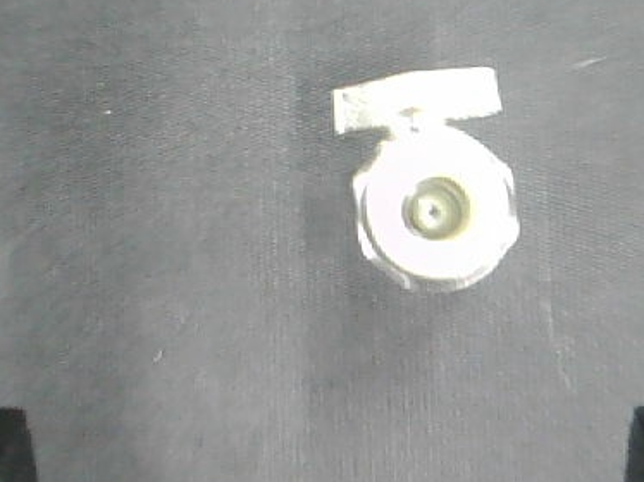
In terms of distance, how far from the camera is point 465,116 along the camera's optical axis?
0.291m

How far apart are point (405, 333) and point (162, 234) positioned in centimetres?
9.2

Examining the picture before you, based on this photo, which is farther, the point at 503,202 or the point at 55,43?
the point at 55,43

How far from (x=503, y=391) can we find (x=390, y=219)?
0.355ft

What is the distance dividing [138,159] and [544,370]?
159 millimetres

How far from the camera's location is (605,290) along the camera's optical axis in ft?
0.938

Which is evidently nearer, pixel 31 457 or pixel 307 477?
pixel 31 457

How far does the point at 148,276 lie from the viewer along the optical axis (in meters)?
0.301

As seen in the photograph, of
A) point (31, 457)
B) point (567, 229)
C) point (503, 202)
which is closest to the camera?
point (31, 457)

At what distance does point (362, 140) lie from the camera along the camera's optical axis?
0.294 m

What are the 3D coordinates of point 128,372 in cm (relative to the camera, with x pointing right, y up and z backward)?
(-6.8, -4.7, -30.1)

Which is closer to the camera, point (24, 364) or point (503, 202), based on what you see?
point (503, 202)

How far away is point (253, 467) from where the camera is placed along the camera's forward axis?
0.298 m

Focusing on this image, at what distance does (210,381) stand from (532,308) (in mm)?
114

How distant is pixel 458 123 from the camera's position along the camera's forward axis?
0.961ft

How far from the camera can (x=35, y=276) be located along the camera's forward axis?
1.000 ft

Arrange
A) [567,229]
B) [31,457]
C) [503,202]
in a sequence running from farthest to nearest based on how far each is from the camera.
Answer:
[567,229]
[503,202]
[31,457]

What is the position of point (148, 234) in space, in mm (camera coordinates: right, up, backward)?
(-61, 2, -301)

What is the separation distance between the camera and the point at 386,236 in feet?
0.687

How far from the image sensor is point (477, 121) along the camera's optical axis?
29.1 cm

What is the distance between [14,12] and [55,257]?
9.0cm

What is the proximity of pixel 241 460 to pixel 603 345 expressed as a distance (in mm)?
130

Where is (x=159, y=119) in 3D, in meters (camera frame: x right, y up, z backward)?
(-0.058, 0.043, -0.301)
